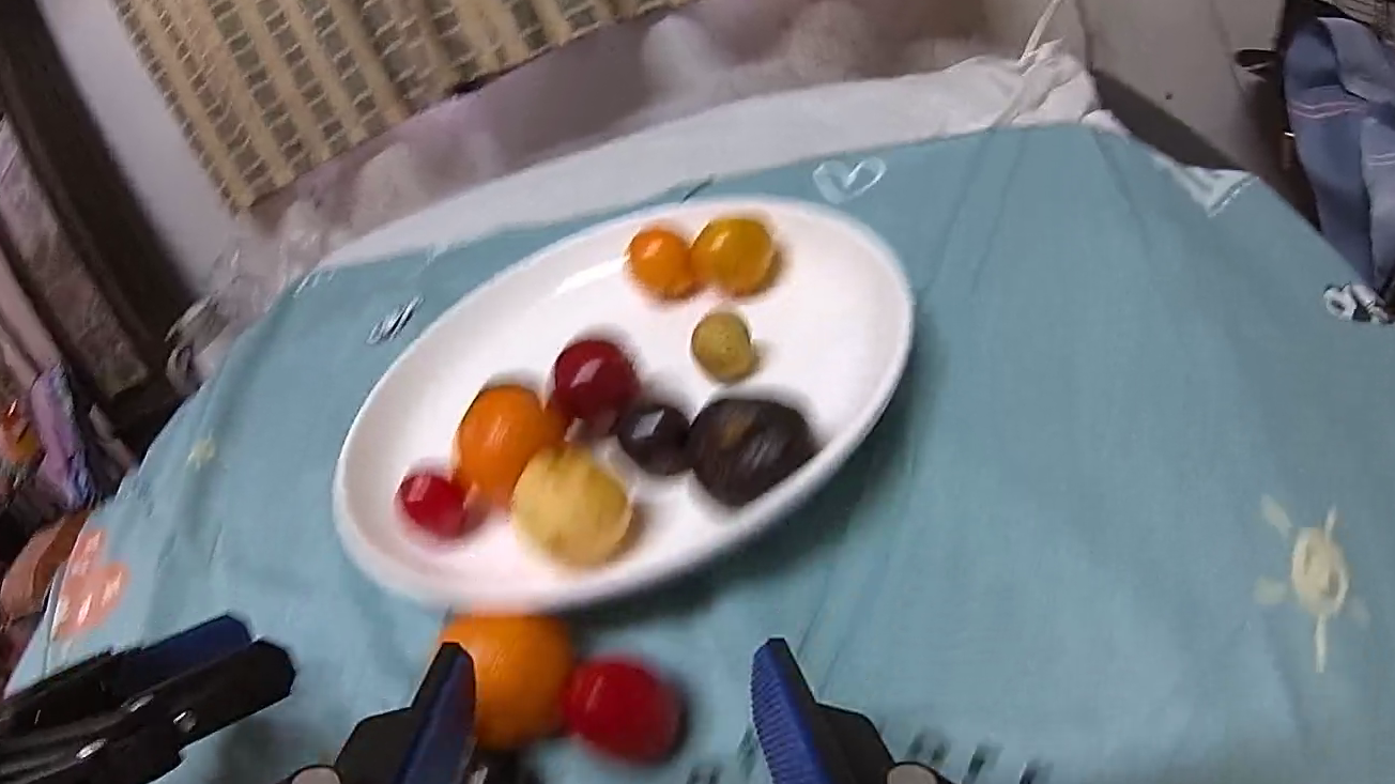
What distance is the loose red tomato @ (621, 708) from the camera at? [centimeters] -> 16 centimeters
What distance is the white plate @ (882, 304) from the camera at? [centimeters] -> 23 centimeters
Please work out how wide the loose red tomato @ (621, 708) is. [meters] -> 0.03 meters
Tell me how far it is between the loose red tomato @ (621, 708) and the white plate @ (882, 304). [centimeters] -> 18 centimeters
